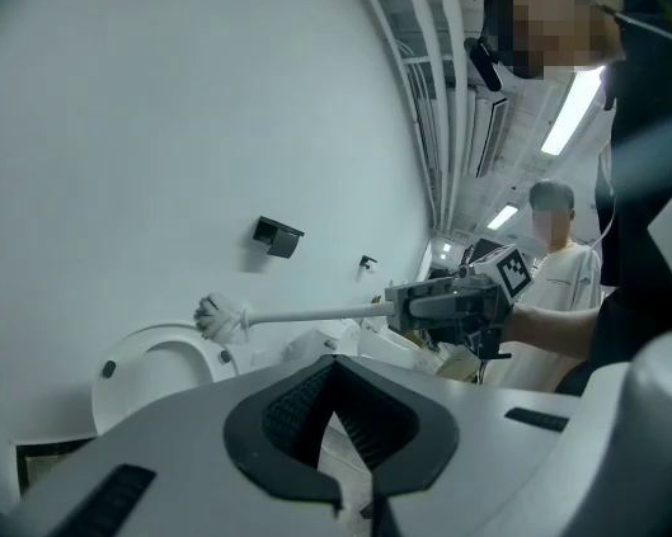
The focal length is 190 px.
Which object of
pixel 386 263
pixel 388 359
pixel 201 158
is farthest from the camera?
pixel 386 263

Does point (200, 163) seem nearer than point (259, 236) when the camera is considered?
Yes

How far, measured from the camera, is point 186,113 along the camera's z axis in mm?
366

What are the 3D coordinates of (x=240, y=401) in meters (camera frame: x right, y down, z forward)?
(-0.036, 0.053, 0.062)

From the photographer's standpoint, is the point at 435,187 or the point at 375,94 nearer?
the point at 375,94

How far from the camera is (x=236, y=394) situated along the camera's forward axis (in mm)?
67

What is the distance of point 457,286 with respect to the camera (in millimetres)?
260

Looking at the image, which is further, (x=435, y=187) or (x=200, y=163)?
(x=435, y=187)

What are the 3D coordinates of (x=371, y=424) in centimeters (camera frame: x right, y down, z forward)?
(1.7, 7.4, 7.6)

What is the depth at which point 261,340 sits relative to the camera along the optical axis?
993mm

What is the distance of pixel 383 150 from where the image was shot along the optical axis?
140.7 centimetres

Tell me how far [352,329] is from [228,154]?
118.4 cm

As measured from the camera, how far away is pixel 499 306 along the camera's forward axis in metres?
0.210

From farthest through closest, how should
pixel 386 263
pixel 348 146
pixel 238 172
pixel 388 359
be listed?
pixel 386 263 → pixel 388 359 → pixel 348 146 → pixel 238 172

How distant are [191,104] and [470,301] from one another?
809mm

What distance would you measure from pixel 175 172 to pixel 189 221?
0.161 metres

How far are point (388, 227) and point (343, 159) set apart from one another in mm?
1129

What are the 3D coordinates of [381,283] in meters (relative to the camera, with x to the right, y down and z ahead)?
(0.608, 0.206, 2.519)

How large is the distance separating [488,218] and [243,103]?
4.683m

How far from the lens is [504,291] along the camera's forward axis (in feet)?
0.683

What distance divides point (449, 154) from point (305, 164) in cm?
246.3

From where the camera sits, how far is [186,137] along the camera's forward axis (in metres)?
0.401

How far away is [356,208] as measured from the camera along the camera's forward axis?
1370mm
